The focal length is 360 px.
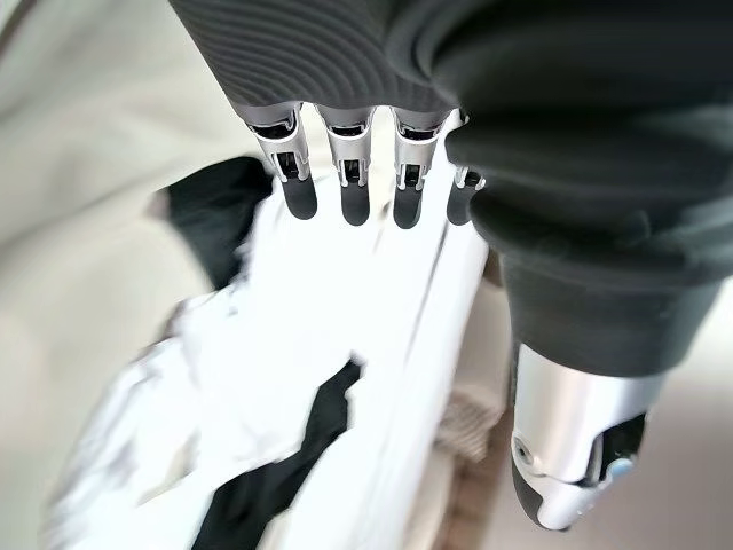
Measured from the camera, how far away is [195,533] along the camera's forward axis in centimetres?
41.5

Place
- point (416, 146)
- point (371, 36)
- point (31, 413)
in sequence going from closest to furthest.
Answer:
point (371, 36) → point (416, 146) → point (31, 413)

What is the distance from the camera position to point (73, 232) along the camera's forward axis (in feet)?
0.925

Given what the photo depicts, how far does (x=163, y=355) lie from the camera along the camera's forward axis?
33.5 centimetres

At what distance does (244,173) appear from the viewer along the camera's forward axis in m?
0.349

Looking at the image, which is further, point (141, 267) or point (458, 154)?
point (141, 267)

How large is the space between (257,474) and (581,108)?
1.658ft

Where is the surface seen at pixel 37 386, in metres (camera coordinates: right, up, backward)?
(-0.268, -0.067, -0.280)

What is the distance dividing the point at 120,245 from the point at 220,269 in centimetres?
8.3

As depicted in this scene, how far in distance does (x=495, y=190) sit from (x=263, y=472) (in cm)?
48.9

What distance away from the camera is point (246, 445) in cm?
42.1

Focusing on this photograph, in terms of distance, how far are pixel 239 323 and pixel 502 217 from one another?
349mm

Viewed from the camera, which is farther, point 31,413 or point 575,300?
point 31,413

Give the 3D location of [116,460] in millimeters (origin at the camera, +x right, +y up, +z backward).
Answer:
(-238, -143, -325)

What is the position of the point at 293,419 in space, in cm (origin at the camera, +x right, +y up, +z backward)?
(-10.2, -14.1, -42.4)

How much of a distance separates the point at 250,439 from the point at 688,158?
0.456m

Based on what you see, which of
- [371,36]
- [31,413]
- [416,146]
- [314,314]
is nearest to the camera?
[371,36]

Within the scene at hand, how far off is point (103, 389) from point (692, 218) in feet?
1.280

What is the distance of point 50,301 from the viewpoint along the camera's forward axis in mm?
278

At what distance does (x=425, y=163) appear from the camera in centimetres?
14.3

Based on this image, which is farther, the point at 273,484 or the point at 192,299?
the point at 273,484

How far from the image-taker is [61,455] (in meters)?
0.296

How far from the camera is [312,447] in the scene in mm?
531
